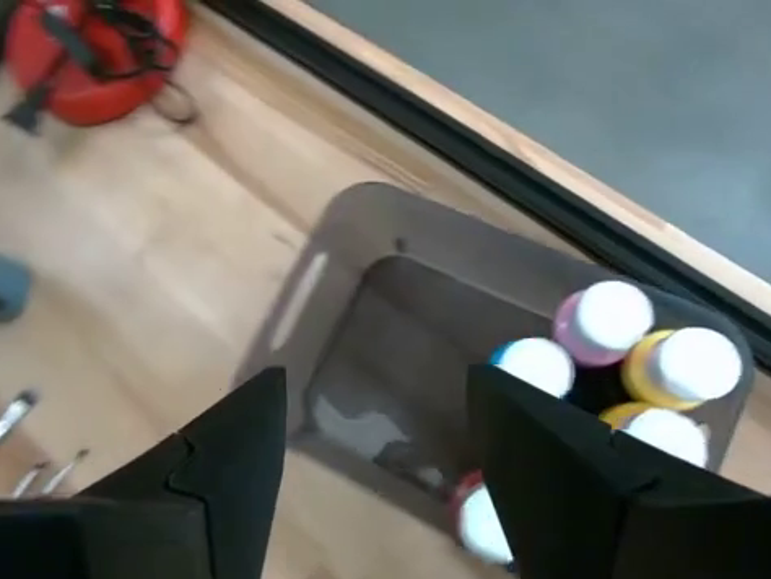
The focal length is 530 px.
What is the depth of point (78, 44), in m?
0.370
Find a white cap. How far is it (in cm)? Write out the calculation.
Pixel: (700, 366)
Edges: (698, 327), (698, 400)
Span in the image = 400 − 327 = 73 px
Real span ≈ 2.7 cm
Depth = focal length × real span / span in the image = 530 × 2.7 / 73 = 19.6 cm
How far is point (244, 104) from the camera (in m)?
0.392
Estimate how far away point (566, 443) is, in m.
0.070
